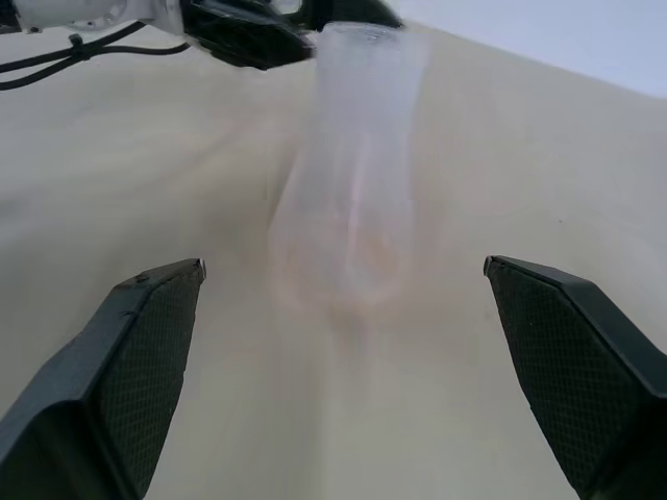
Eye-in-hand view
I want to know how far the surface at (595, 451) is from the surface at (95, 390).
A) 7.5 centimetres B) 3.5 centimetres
A)
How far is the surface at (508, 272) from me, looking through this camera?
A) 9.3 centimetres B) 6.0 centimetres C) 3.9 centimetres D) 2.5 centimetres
A)
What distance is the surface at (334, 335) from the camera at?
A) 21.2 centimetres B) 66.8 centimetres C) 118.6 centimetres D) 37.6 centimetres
A)
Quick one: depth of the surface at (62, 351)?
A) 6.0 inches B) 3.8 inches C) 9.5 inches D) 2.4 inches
D)
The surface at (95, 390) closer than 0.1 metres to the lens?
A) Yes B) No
A)
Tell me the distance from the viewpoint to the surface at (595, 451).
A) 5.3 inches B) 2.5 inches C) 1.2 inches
B)
